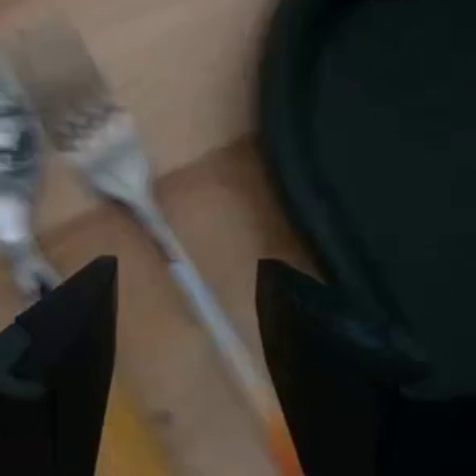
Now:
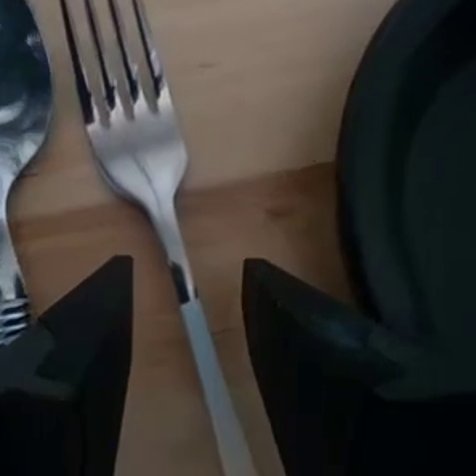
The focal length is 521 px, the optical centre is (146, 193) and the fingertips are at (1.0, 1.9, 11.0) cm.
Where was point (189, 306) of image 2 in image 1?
[182, 265]
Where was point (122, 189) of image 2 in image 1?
[107, 194]
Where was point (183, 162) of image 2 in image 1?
[146, 165]
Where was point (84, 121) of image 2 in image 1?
[64, 148]
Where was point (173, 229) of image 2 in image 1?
[153, 213]
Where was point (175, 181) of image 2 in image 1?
[144, 179]
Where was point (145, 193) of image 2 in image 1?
[124, 192]
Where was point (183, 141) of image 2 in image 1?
[141, 150]
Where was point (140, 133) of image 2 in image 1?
[106, 152]
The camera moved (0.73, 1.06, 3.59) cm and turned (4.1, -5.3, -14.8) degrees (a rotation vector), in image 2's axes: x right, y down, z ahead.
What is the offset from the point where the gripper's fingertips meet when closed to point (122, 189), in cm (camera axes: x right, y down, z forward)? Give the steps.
Same point in image 1: (107, 194)
Lens distortion: small
Without the rotation = (107, 194) rotated by (-4.1, 5.3, 14.8) degrees = (151, 227)
Parallax in y = 227 − 189 = 38 px
Pixels from centre = 227 − 193 = 34 px
Depth = (focal length × move down − pixels from centre × move ahead) ÷ parallax = (521 × 1.06 − 34 × 3.59) ÷ 38 = (552.26 − 122.06) ÷ 38 = 430.2 ÷ 38 = 11.3 cm
Right of the camera = (x − centre x) × depth ÷ focal length = (122 − 146) × 11.3 ÷ 521 = -0.5 cm
Down from the camera = (y − centre y) × depth ÷ focal length = (189 − 193) × 11.3 ÷ 521 = -0.1 cm
Offset = (right, down, depth) − fingertips = (-0.5, -0.1, 11.3) − (1.0, 1.9, 11.0) = (-1.5, -2.0, 0.3) cm
Between the fingers? maybe
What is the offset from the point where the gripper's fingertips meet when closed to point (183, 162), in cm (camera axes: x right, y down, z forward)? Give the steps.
Same point in image 1: (146, 165)
Lens distortion: small
Without the rotation = (146, 165) rotated by (-4.1, 5.3, 14.8) degrees = (196, 209)
Parallax in y = 209 − 162 = 47 px
Pixels from centre = 209 − 193 = 16 px
Depth = (focal length × move down − pixels from centre × move ahead) ÷ parallax = (521 × 1.06 − 16 × 3.59) ÷ 47 = (552.26 − 57.44) ÷ 47 = 494.82 ÷ 47 = 10.5 cm
Right of the camera = (x − centre x) × depth ÷ focal length = (183 − 146) × 10.5 ÷ 521 = 0.7 cm
Down from the camera = (y − centre y) × depth ÷ focal length = (162 − 193) × 10.5 ÷ 521 = -0.6 cm
Offset = (right, down, depth) − fingertips = (0.7, -0.6, 10.5) − (1.0, 1.9, 11.0) = (-0.3, -2.5, -0.5) cm
Between the fingers? no
